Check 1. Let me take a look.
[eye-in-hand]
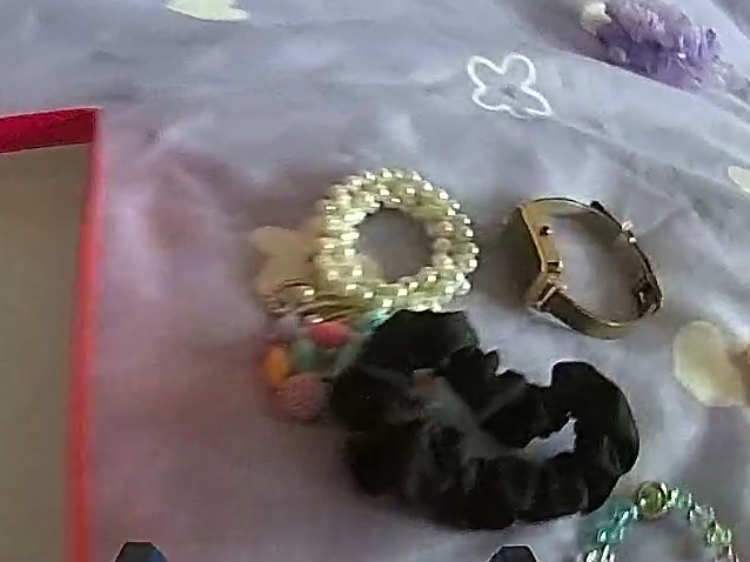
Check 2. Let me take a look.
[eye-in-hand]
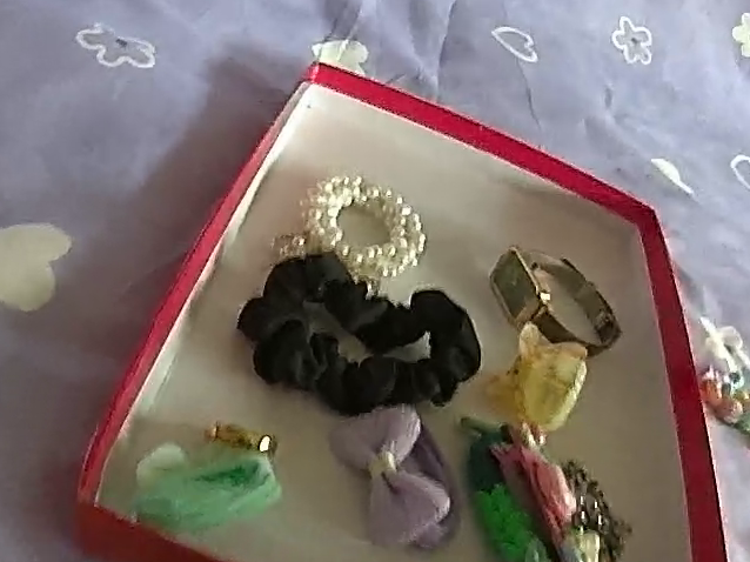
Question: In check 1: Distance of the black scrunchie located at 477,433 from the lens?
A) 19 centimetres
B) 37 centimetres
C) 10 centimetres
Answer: A)

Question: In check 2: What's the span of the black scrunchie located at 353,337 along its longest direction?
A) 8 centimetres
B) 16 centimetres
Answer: A)

